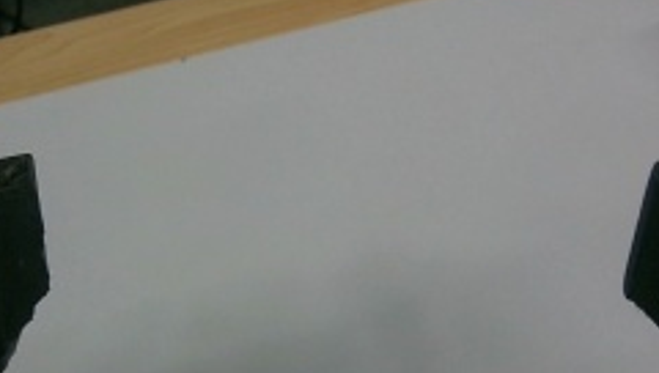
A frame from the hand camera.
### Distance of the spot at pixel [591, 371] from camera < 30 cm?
yes

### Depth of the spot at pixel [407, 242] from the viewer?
26.9 cm

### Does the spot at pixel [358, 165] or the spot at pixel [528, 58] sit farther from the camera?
the spot at pixel [528, 58]

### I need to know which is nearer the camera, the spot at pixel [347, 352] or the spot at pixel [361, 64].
the spot at pixel [347, 352]

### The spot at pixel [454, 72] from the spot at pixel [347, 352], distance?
17.5 cm

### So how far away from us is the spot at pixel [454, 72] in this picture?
33.8 cm

